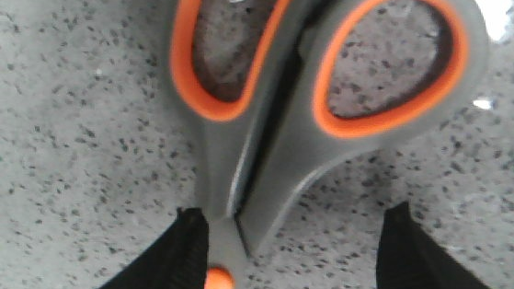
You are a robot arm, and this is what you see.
**Question:** Estimate the left/right move needed to align the gripper with the scissors. Use centimeters. Answer in a sentence.
**Answer:** I need to move sideways to line up with the scissors, and the move is 0.4 centimetres to the left.

**Question:** Looking at the wrist feed, should the fingers be moved up or down to point at the scissors? Answer in a sentence.
**Answer:** For the fingers to point right at the scissors, the wrist-cam view says move up.

**Question:** lateral offset of the orange pivot stud from the end effector's fingertips. Use centimeters. Answer in a sentence.
**Answer:** The TCP must translate sideways to align with the orange pivot stud, by 2.2 centimetres to the left.

**Question:** How far ahead of the fingertips is the scissors, measured along the gripper's pointing direction in centimeters? Answer in a sentence.
**Answer:** Looking down the gripper's axis, the fingertips are behind the scissors by 1.1 centimetres.

**Question:** What's the approach-axis offset to the orange pivot stud from the fingertips in centimeters? Answer in a sentence.
**Answer:** In the gripper's forward direction, the gap from the tips to the orange pivot stud measures 1.2 centimetres.

**Question:** What up/down adjustment of the end effector, in its own frame, centers it on the orange pivot stud in centimeters? Answer in a sentence.
**Answer:** In the wrist camera image, the vertical offset of the orange pivot stud from the gripper's pointing line is 2.2 centimetres down.

